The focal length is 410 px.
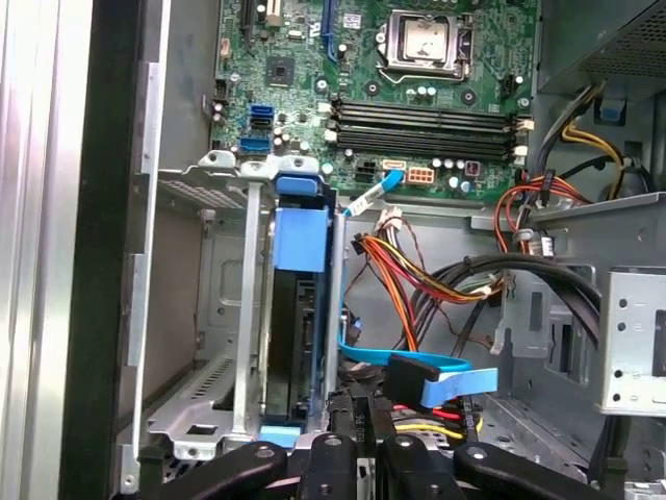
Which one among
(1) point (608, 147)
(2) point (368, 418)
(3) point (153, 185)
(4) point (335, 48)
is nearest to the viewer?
(2) point (368, 418)

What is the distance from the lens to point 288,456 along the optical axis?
0.370 ft

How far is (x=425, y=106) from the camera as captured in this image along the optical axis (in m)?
0.321

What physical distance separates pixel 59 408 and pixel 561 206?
0.416 metres

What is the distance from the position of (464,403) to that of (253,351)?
0.311 ft

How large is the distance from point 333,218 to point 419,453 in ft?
0.351

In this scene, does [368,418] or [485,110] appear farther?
[485,110]

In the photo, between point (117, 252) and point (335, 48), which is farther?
point (335, 48)

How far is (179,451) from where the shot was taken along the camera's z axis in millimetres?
174

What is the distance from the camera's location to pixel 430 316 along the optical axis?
0.928 feet

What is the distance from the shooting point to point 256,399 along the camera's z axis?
0.185 meters

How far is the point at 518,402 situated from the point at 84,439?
28.7 cm

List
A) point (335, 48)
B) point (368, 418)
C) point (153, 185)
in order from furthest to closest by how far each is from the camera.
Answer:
1. point (335, 48)
2. point (153, 185)
3. point (368, 418)

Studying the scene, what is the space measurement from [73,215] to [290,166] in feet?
0.819

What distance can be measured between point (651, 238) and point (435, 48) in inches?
8.27

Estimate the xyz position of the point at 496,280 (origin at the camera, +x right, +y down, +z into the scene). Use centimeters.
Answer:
(11.7, 1.8, 29.3)

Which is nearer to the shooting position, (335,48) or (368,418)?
(368,418)

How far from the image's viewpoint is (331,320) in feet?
0.618

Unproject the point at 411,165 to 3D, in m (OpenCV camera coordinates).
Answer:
(0.062, -0.070, 0.322)

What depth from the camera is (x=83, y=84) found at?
33.4cm

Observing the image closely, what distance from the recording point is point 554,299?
29.1 centimetres

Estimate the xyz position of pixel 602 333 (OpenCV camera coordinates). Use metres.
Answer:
(0.119, 0.035, 0.179)

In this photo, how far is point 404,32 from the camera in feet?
1.053
